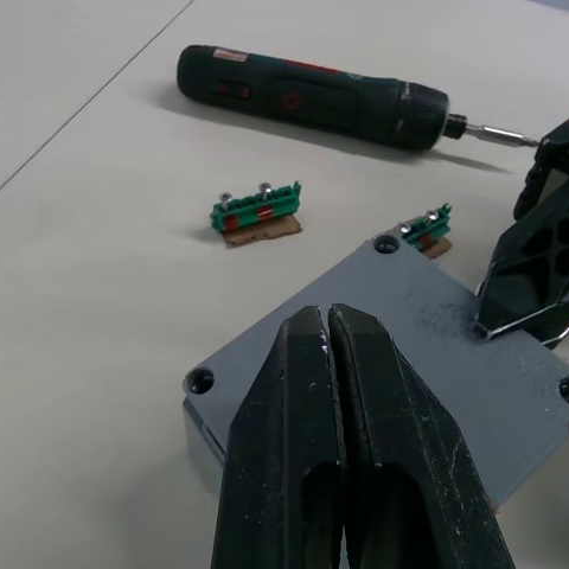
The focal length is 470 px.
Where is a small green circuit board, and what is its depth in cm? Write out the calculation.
Location: (241, 212)
Opposite edges: (211, 219), (299, 197)
Size in pixels = √((299 - 211)² + (219 - 197)²) = 91 px
Actual size ≈ 4.6 cm
Distance = focal length · actual size / size in pixels = 470 · 4.6 / 91 = 23.8 cm
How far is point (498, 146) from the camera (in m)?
0.339
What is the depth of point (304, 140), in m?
0.303
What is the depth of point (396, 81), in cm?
28.7
